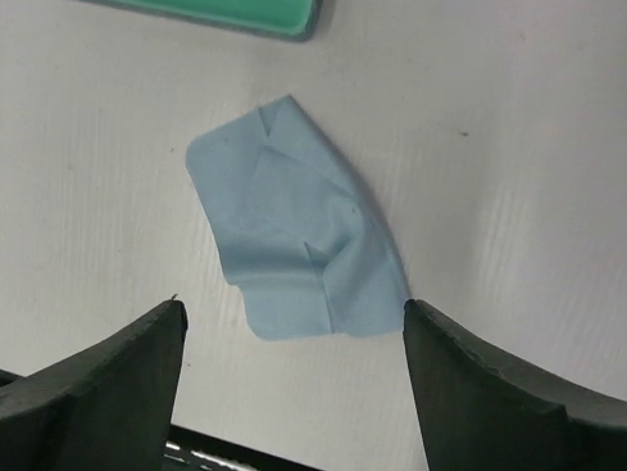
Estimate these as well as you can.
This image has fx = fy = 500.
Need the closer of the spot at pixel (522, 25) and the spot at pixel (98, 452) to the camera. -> The spot at pixel (98, 452).
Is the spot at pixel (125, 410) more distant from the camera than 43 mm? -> Yes.
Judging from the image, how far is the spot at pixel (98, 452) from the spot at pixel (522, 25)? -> 244 mm.
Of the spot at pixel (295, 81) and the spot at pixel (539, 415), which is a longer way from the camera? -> The spot at pixel (295, 81).
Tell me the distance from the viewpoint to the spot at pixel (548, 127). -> 240 mm.
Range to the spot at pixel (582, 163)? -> 239 mm.
